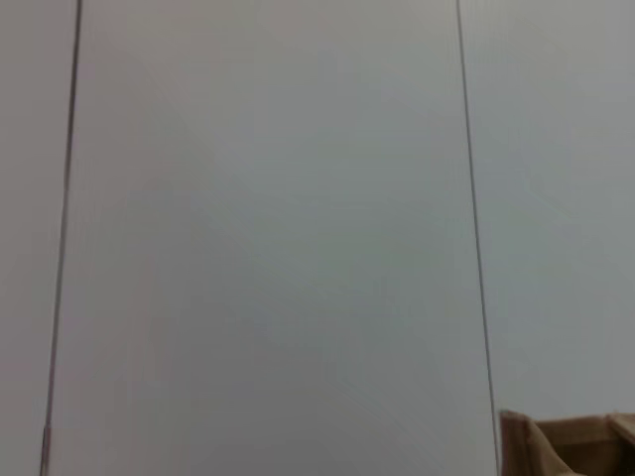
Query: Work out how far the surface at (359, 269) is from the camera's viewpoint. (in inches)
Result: 20.5 inches
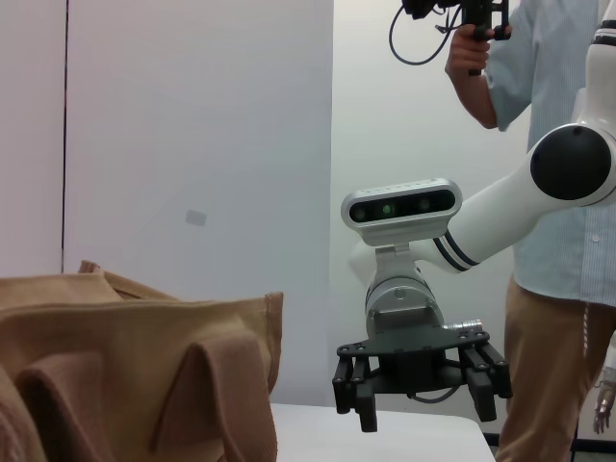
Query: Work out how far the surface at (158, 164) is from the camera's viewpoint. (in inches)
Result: 35.7 inches
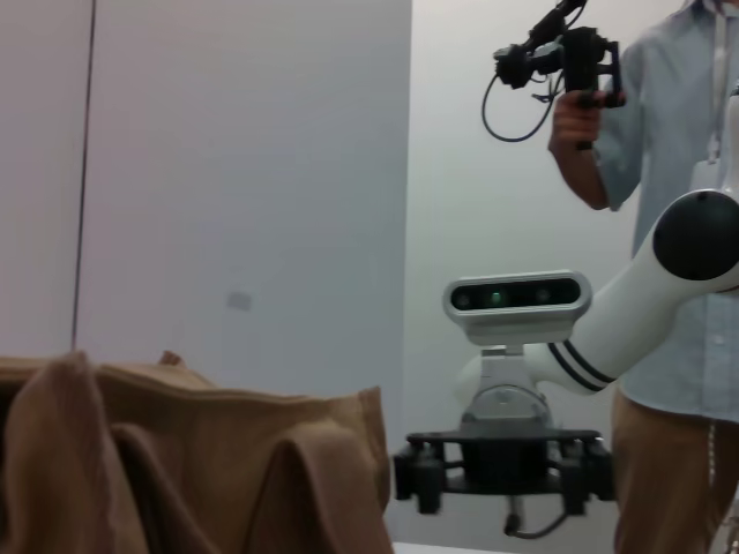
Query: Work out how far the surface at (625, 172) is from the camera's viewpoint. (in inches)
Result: 40.4 inches
